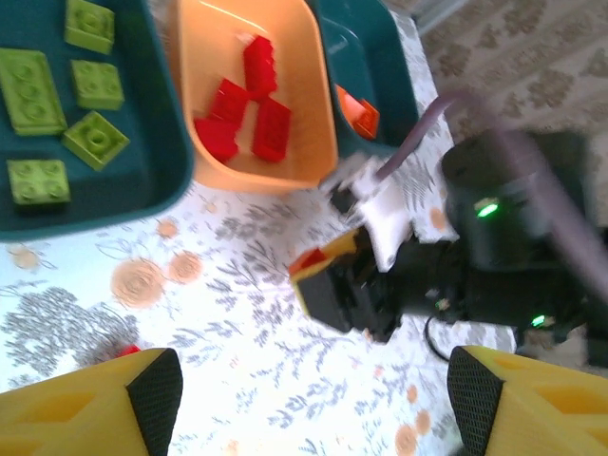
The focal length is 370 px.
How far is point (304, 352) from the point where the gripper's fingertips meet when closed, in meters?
0.306

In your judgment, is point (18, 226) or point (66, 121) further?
point (66, 121)

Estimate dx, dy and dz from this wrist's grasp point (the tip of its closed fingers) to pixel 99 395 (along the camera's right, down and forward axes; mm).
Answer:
(-40, -4, -26)

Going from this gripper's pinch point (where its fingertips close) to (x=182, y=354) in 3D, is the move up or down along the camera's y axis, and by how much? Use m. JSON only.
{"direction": "down", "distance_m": 0.072}

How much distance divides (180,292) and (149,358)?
9.94 inches

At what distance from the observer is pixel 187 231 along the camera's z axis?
1.113 ft

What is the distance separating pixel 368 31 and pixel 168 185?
422 millimetres

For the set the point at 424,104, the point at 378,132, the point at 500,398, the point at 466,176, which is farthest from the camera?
the point at 424,104

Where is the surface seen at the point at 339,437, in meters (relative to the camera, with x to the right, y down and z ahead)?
(0.034, 0.219, 0.386)

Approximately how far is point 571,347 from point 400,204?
0.589 m

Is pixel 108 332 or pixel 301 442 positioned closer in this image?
pixel 108 332

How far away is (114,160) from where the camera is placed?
310mm

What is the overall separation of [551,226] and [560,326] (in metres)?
0.068

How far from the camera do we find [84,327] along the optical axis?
0.272m

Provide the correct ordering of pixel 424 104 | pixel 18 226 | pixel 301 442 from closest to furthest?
pixel 18 226, pixel 301 442, pixel 424 104

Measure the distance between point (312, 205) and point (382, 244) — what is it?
193mm

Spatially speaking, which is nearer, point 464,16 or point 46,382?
point 46,382

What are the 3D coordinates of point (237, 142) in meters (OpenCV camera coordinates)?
(-0.074, -0.092, 0.392)

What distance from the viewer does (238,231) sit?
0.372 meters

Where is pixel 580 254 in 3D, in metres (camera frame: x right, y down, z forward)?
(0.135, 0.013, 0.181)

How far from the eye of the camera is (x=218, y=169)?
303mm

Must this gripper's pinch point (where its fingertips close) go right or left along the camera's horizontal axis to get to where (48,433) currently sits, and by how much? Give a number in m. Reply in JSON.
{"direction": "left", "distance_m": 0.042}

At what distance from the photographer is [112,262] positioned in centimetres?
29.5

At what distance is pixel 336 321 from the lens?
29.1 cm

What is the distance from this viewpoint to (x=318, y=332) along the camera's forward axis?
402 millimetres

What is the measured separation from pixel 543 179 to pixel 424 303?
11.6 cm

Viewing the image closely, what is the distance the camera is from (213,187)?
35.2cm
